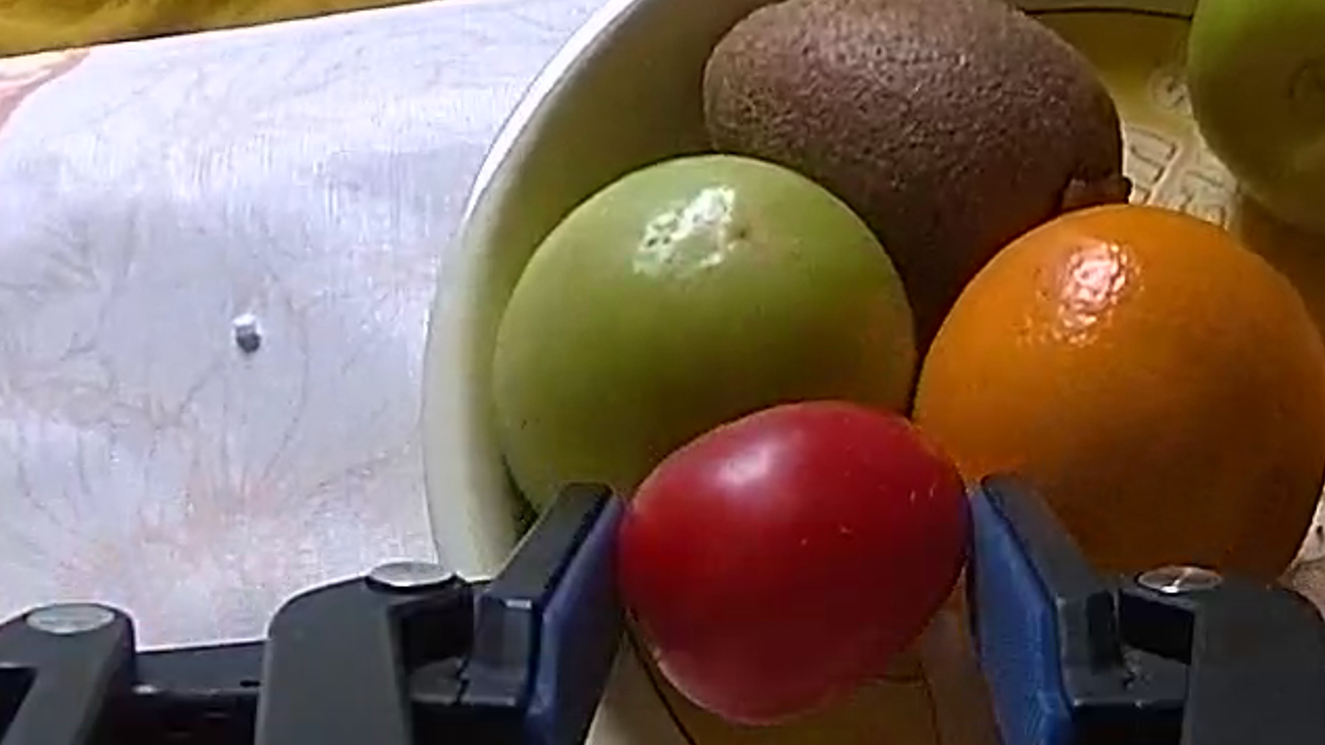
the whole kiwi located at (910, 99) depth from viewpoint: 21.3 centimeters.
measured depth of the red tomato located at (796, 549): 13.8 centimeters.
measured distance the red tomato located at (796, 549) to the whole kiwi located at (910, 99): 8.9 centimeters.
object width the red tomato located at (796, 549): 3.3 centimeters.
